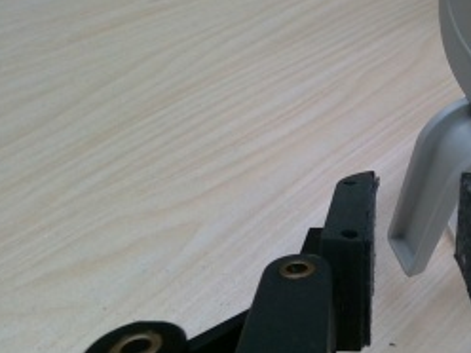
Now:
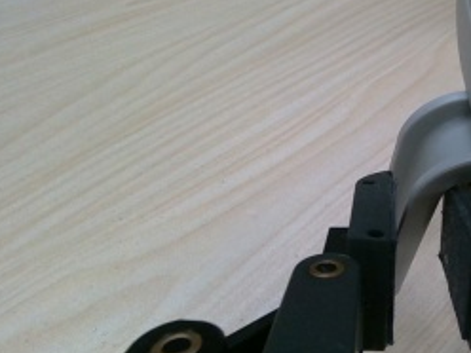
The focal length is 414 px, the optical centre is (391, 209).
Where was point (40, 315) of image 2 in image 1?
[91, 250]
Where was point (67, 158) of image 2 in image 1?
[105, 129]
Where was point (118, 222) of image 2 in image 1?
[150, 180]
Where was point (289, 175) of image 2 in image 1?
[293, 146]
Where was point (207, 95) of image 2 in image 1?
[222, 79]
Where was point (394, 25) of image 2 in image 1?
[385, 22]
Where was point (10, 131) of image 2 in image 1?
[56, 106]
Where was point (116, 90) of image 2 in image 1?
[144, 73]
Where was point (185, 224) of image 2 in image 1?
[206, 183]
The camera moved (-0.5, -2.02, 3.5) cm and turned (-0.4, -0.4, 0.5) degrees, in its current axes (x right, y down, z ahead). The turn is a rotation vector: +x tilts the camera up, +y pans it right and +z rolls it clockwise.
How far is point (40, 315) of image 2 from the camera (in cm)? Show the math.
Match in image 1: (91, 250)
Lens distortion: small
Corrected for the turn = (91, 250) rotated by (0.4, 0.4, -0.5) degrees = (96, 249)
Disparity in y = 249 - 315 = -66 px
Pixels from centre = 249 - 209 = 40 px
Depth = (focal length * move down - pixels from centre * move ahead) / disparity = (414 * (-2.02) - 40 * 3.5) / (-66) = (-836.28 - 140) / (-66) = -976.28 / (-66) = 14.8 cm
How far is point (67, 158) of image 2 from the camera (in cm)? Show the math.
Match in image 1: (105, 129)
Lens distortion: small
Corrected for the turn = (105, 129) rotated by (0.4, 0.4, -0.5) degrees = (108, 129)
Disparity in x = 108 - 67 = 41 px
Pixels from centre = 108 - 391 = -283 px
Depth = (focal length * move right - pixels from centre * move ahead) / disparity = (414 * (-0.5) - (-283) * 3.5) / 41 = (-207 - (-990.5)) / 41 = 783.5 / 41 = 19.1 cm
